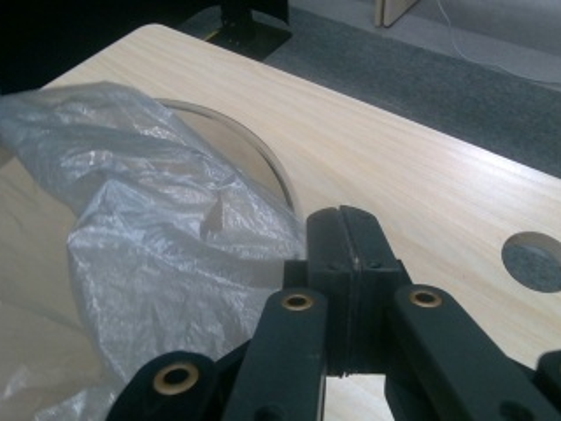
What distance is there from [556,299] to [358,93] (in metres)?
1.216

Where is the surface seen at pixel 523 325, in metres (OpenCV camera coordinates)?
(0.161, 0.076, 0.241)

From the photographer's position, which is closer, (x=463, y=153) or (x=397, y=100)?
(x=463, y=153)

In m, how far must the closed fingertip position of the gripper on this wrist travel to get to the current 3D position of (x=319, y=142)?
0.264

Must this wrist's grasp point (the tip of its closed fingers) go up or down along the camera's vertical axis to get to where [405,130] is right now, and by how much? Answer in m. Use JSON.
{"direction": "up", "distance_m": 0.085}

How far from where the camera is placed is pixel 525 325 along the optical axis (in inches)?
9.50

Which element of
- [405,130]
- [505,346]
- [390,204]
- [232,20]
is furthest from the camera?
[232,20]

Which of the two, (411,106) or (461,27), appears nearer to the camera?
(411,106)

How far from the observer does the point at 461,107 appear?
125.1cm

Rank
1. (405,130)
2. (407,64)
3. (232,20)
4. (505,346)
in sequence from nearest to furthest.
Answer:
1. (505,346)
2. (405,130)
3. (407,64)
4. (232,20)

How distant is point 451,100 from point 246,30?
88.4 cm

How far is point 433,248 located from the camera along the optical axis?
28.4 centimetres

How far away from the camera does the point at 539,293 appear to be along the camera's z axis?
252mm

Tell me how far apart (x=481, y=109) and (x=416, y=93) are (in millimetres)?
223

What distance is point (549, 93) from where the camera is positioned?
1.234 m

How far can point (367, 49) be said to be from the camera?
4.945ft

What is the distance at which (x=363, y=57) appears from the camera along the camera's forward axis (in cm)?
148.5

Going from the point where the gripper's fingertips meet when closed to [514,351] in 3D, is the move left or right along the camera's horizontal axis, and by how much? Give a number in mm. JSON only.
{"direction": "right", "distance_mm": 134}

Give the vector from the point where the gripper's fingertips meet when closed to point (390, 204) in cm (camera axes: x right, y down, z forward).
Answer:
(7.6, -1.4, 20.1)

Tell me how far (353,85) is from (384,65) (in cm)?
16.2

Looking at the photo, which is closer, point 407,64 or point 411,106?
point 411,106

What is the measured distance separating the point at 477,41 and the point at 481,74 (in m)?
0.214

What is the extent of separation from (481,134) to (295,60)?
30.22 inches

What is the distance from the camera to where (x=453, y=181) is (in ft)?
1.039

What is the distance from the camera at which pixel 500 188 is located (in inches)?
12.04

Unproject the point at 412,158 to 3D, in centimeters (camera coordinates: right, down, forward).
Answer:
(12.0, -4.7, 33.7)

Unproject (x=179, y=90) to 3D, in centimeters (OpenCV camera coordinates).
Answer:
(-11.5, -13.7, 44.2)
